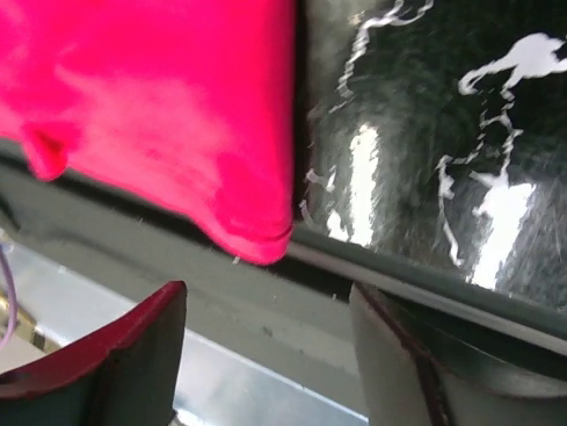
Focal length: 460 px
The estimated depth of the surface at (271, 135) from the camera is 13cm.
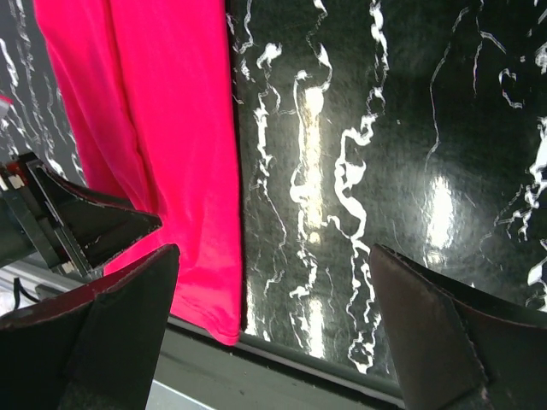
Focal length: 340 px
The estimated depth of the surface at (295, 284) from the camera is 32cm.
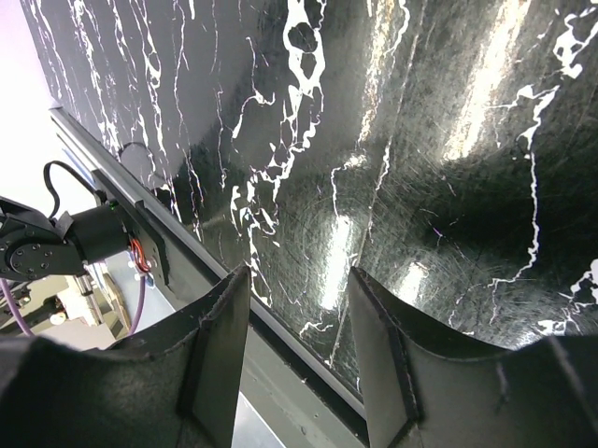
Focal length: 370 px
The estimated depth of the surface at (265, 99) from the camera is 18cm.
